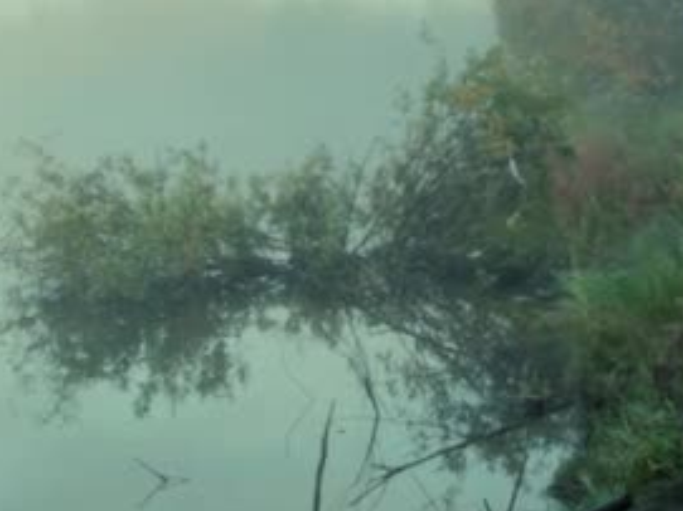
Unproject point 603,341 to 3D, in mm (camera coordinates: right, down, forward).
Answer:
(1420, 466, 8968)

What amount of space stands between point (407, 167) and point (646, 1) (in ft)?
29.1

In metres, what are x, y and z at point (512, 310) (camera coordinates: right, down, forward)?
(1.23, 0.40, 11.97)

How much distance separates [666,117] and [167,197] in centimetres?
603

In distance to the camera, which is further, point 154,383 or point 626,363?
point 154,383

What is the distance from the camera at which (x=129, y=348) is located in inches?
511

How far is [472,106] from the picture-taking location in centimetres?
1405

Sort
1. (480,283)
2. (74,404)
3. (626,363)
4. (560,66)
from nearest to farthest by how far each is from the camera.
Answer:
(626,363) → (74,404) → (480,283) → (560,66)

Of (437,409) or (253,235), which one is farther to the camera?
(253,235)

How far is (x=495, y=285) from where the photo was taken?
13195 millimetres

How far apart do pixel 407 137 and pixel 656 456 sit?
8.84 m

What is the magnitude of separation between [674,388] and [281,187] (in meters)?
7.02

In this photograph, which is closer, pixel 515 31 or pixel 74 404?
pixel 74 404

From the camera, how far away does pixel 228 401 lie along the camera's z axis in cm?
1060

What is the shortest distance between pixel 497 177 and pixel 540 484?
703 centimetres

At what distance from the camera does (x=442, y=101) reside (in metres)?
14.4

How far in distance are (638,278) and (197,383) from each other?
335 cm

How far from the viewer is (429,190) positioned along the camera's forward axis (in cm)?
1417

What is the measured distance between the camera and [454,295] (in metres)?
13.2

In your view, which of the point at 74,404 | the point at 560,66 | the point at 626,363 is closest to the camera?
the point at 626,363

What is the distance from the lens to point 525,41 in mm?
22187

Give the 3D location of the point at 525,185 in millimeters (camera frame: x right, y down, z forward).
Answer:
(1538, -590, 13868)

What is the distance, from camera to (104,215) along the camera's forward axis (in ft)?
46.4
